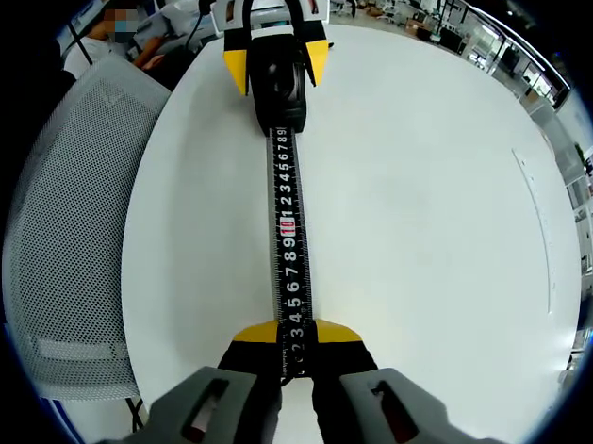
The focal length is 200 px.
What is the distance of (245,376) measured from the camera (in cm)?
5.3

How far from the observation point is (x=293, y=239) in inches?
5.21

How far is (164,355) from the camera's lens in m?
0.115

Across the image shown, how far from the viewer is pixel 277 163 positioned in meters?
0.151

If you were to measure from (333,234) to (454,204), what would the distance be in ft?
0.422

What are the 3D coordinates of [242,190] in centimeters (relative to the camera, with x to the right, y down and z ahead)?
(-4.4, -2.6, 15.9)

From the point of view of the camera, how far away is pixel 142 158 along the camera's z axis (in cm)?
18.5

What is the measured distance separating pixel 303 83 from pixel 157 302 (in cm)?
22.1

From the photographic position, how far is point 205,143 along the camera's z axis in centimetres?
18.1

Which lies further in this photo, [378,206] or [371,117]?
[371,117]

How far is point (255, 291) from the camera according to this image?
5.23 inches

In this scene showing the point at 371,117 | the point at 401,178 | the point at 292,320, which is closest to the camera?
the point at 292,320

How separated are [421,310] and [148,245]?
0.241 m

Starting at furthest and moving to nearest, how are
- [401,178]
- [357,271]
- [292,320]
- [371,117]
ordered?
1. [371,117]
2. [401,178]
3. [357,271]
4. [292,320]

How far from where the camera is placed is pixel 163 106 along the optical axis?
0.234 meters

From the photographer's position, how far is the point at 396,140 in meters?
0.172

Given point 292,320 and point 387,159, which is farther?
point 387,159

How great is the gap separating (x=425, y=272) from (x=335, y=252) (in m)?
0.077

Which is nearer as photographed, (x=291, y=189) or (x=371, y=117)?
(x=291, y=189)

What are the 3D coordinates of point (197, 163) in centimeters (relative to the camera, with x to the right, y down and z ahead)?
(-9.7, -5.8, 17.3)

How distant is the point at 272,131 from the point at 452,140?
0.213 m

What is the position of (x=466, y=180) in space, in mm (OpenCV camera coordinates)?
(184, -47, 156)

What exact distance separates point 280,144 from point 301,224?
71 mm
